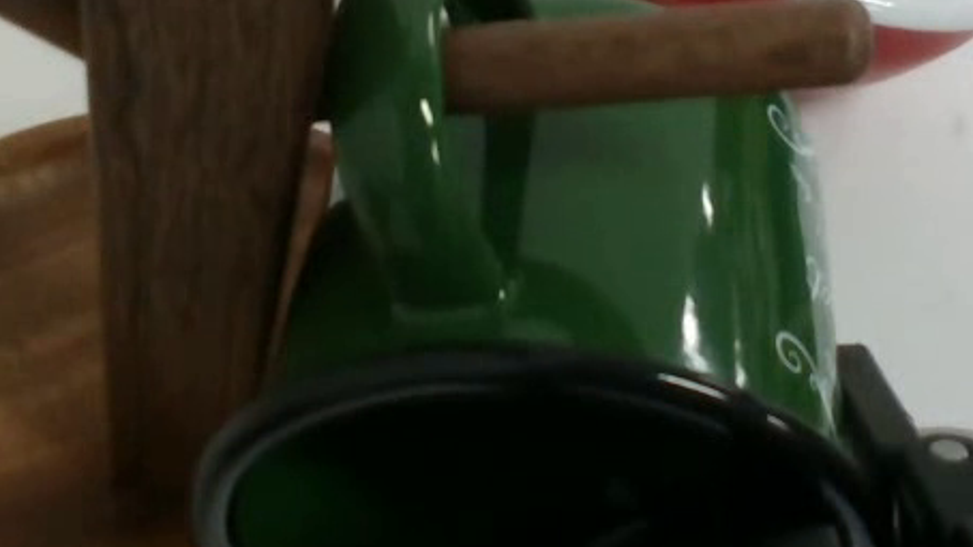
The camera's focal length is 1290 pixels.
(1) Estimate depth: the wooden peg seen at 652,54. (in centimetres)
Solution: 14
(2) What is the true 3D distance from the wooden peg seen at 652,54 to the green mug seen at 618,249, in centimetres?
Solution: 2
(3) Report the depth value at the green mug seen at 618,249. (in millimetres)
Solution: 152
